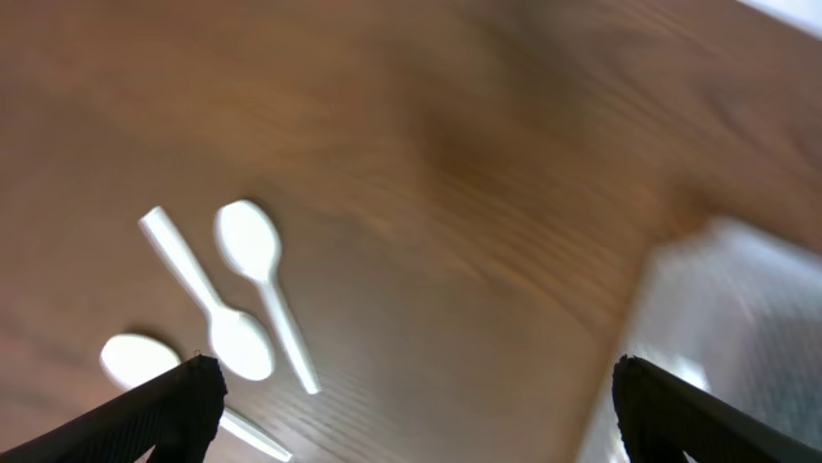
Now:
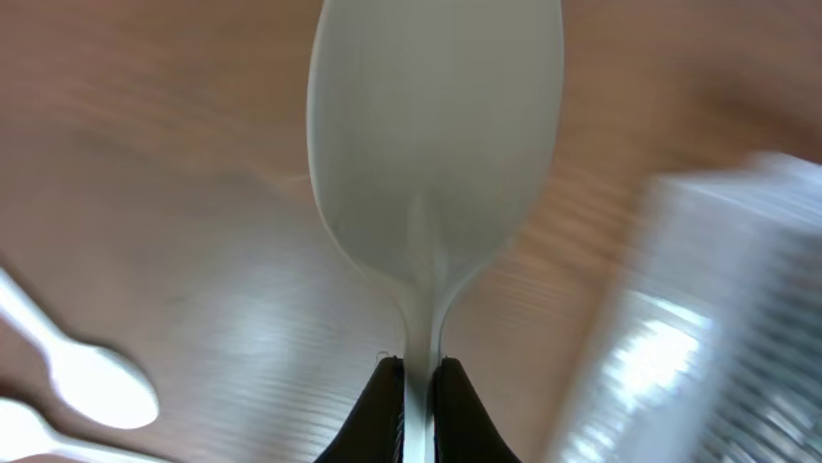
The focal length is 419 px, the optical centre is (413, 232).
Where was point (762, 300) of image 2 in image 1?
[748, 366]
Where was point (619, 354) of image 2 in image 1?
hidden
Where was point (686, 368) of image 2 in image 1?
hidden
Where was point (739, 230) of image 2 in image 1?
[717, 302]
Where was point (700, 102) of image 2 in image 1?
[672, 201]
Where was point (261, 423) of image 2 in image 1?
[324, 407]
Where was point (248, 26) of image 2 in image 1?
[366, 131]
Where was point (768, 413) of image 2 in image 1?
out of view
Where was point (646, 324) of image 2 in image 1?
hidden
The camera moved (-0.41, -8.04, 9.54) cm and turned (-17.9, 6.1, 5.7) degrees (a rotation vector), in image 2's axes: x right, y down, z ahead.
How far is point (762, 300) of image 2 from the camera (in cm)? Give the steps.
In image 1: (748, 366)
Lens distortion: small
With the camera's turn undone = (748, 366) rotated by (17.9, -6.1, -5.7) degrees = (675, 198)
Shift in y = 198 - 300 = -102 px
Pixels from centre = 198 - 232 = -34 px
Depth = (focal length · move down - pixels from centre · move ahead) / shift = (419 · (-8.04) - (-34) · 9.54) / (-102) = (-3368.76 - (-324.36)) / (-102) = -3044.4 / (-102) = 29.8 cm
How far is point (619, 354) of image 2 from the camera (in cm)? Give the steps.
In image 1: hidden, so can't triangulate
Depth by eye ≈ 29.6 cm
